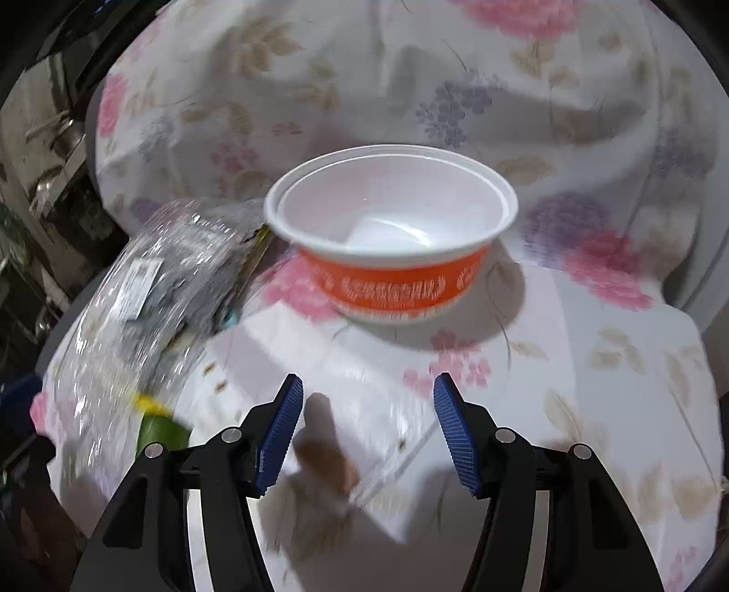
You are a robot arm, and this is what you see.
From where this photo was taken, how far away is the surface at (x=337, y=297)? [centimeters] 15.2
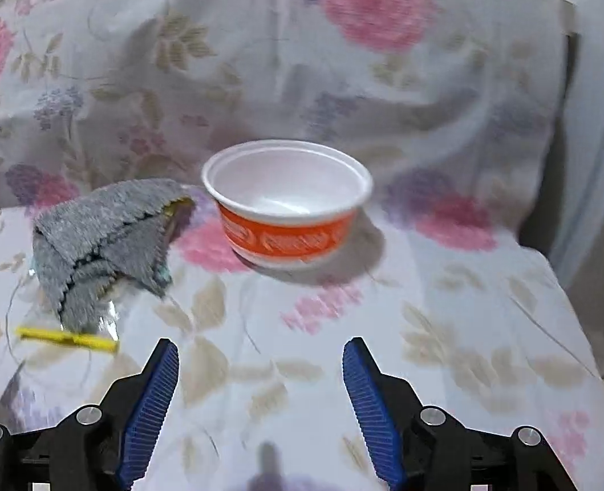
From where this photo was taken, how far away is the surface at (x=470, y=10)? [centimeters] 25.6
